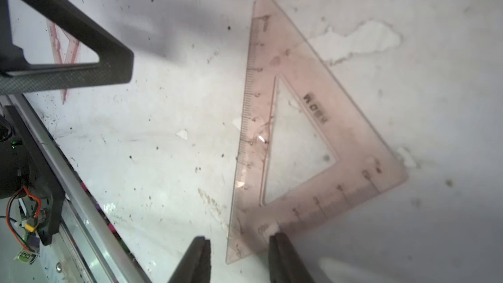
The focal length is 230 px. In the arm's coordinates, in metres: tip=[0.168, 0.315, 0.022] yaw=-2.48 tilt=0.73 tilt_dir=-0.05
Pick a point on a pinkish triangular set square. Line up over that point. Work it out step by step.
Pinkish triangular set square: at (322, 109)
Going straight down, the gripper lands at: (255, 234)
Gap right in the picture ~ 0.030 m
Gap up in the picture ~ 0.054 m
Picture right, in the arm's axes = (cos(yaw), sin(yaw)) = (cos(-2.48), sin(-2.48)) = (-0.789, -0.614)
Picture up, in the arm's axes = (-sin(yaw), cos(yaw)) = (0.614, -0.789)
Move = gap right * picture right + gap up * picture up = 0.030 * (-0.789, -0.614) + 0.054 * (0.614, -0.789) = (0.009, -0.061) m
Goal = tip + move = (0.168, 0.315) + (0.009, -0.061) = (0.177, 0.254) m
Distance to move = sqrt(0.009**2 + (-0.061)**2) = 0.062 m
Lined up before moving (within 0.02 m)? 0.062 >= 0.02, so no
